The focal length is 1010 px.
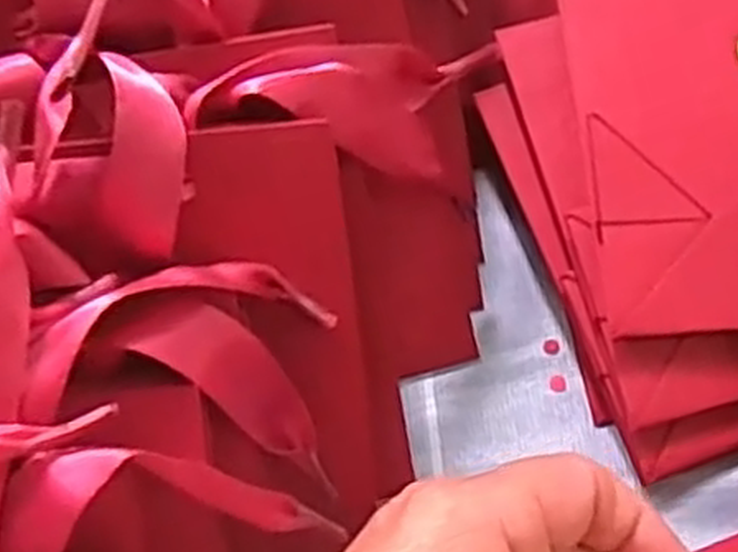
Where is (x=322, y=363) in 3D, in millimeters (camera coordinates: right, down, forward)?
(-12, 23, 270)

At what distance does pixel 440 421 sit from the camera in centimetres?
31.5

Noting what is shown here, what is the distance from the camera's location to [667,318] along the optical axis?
0.293 meters

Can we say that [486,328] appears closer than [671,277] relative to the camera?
No

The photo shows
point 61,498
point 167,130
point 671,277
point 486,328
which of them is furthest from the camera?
point 486,328

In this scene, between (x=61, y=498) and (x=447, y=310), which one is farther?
(x=447, y=310)

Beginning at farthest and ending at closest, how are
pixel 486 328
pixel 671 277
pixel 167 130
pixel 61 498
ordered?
pixel 486 328 > pixel 671 277 > pixel 167 130 > pixel 61 498

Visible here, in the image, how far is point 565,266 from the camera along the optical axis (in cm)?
31.2

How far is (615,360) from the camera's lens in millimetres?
295

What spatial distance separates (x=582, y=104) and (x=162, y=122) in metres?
0.137

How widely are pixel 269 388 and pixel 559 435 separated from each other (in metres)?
0.102

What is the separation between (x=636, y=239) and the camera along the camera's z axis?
0.297 metres

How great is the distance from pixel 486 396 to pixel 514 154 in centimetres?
7.9

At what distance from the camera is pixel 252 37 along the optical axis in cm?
27.8

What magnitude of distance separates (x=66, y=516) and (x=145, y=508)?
2.6 centimetres

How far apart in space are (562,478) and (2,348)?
127 millimetres

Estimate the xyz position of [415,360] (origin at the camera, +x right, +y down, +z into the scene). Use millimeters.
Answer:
(15, 26, 309)

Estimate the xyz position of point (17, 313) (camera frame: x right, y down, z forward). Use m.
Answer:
(-0.076, 0.008, 0.227)

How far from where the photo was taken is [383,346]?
0.976ft

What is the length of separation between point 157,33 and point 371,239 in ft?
0.264

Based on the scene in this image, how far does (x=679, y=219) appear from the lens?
29.8cm

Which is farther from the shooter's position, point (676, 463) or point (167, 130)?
point (676, 463)

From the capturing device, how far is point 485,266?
338mm
